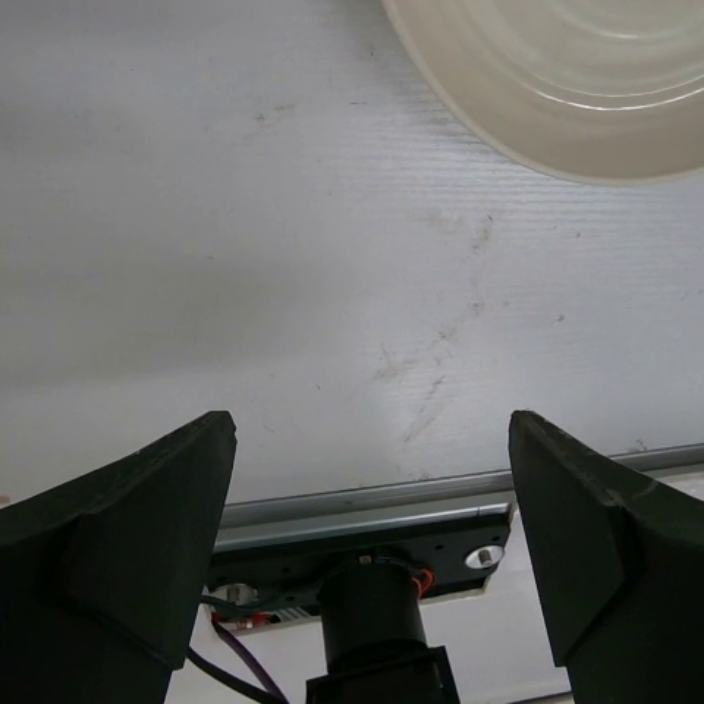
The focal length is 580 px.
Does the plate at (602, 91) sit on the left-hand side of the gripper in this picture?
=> No
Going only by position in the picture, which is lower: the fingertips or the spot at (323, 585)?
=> The spot at (323, 585)
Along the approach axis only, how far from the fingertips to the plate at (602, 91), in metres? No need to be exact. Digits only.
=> 0.11
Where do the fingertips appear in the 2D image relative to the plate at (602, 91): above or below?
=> Below
